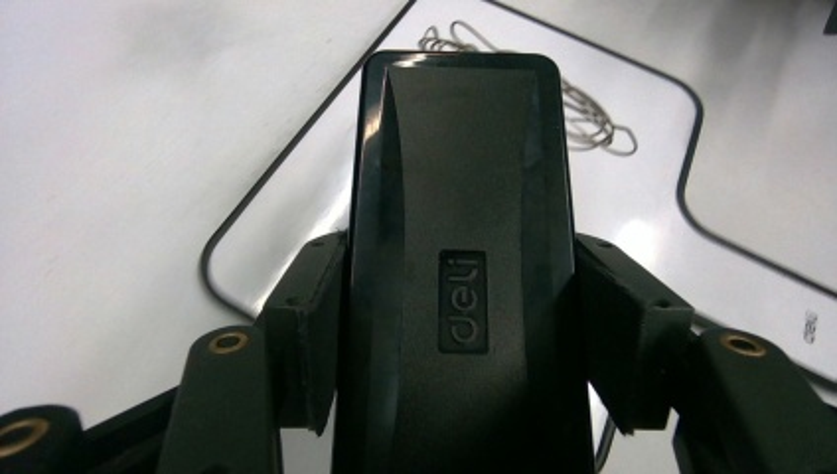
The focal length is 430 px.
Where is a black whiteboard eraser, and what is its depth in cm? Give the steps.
Location: (464, 257)
Edges: (348, 261), (573, 261)
Size in the image = 573 - 348 = 225 px
Actual size ≈ 4.4 cm
Depth = focal length · actual size / size in the image = 430 · 4.4 / 225 = 8.4 cm
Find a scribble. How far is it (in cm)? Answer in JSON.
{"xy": [581, 119], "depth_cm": 20.6}
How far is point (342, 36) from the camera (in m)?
0.221
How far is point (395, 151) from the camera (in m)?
0.089
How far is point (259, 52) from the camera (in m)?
0.212
